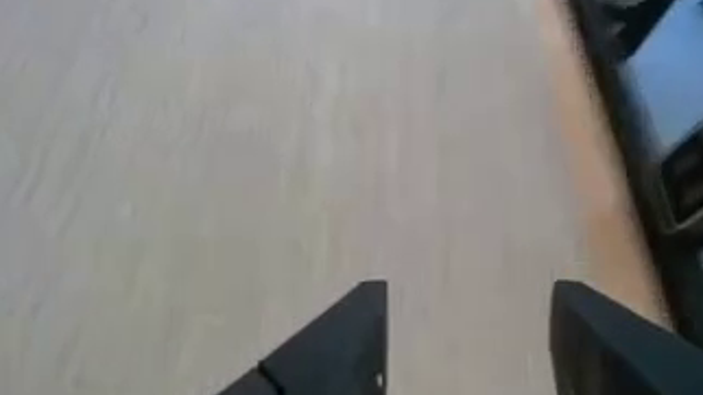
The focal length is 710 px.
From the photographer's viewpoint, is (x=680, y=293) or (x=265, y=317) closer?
(x=265, y=317)

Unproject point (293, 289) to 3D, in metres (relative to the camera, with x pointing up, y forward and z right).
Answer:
(-0.035, 0.272, -0.022)

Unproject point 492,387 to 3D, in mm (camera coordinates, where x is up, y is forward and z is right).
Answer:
(-73, 270, 55)

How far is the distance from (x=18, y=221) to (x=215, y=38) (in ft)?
0.445

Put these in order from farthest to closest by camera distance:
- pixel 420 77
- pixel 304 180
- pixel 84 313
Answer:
pixel 420 77
pixel 304 180
pixel 84 313

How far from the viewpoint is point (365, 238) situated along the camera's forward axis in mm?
298

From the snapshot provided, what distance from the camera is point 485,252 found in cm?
31.3

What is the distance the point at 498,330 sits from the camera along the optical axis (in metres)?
0.289

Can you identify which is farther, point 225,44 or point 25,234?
point 225,44

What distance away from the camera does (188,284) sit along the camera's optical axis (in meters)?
0.261

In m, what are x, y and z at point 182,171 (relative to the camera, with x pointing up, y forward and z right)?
(0.011, 0.292, -0.069)

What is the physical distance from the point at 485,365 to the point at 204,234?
121 millimetres

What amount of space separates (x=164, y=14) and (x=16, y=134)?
103 mm

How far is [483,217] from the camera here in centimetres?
32.7

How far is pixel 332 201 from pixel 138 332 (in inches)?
3.91

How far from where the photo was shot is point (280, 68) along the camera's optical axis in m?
0.349

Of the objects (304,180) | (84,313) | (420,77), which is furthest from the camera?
(420,77)

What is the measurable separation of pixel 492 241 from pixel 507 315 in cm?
3.8

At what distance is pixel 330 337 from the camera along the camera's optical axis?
8.4cm

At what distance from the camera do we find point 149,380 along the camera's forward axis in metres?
0.235

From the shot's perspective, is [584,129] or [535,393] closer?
[535,393]

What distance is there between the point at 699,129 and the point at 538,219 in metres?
0.090

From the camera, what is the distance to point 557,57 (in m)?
0.431
